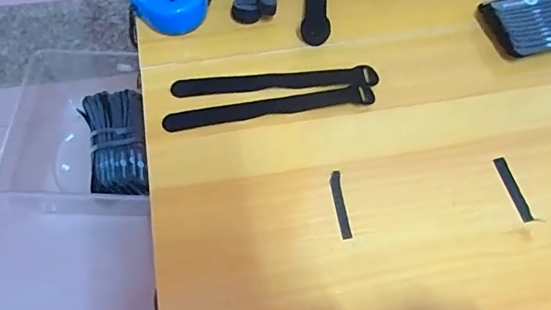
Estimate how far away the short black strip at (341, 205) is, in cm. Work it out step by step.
Opposite edges: (333, 171), (346, 239)
Physical size ≈ 6.0 cm
Size in pixels = √((346 − 333)² + (239 − 171)²) = 69 px
Focal length ≈ 480 px
Distance from the camera = focal length × physical size / size in pixels = 480 × 6.0 / 69 = 41.7 cm
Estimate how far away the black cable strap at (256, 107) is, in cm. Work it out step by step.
Opposite edges: (162, 123), (373, 93)
Physical size ≈ 20.6 cm
Size in pixels = √((373 − 162)² + (123 − 93)²) = 213 px
Distance from the camera = focal length × physical size / size in pixels = 480 × 20.6 / 213 = 46.4 cm
